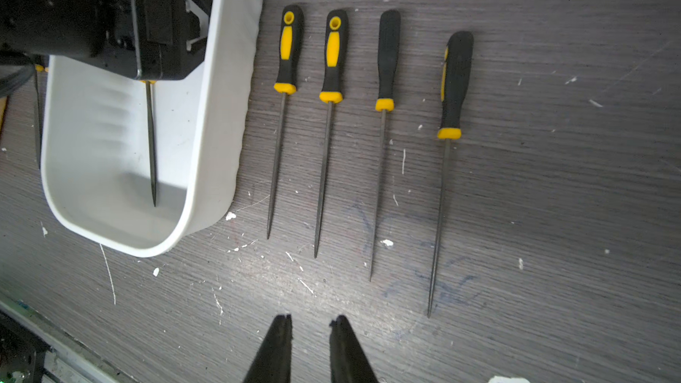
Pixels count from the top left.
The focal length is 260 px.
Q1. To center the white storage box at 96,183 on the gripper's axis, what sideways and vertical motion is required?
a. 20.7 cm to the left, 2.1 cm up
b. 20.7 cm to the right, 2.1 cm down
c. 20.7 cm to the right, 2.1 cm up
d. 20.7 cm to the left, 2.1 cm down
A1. d

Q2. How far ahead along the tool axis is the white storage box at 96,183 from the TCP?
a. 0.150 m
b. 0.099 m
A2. a

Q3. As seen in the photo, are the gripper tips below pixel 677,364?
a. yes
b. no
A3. b

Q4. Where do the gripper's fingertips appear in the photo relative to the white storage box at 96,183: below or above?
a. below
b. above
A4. a

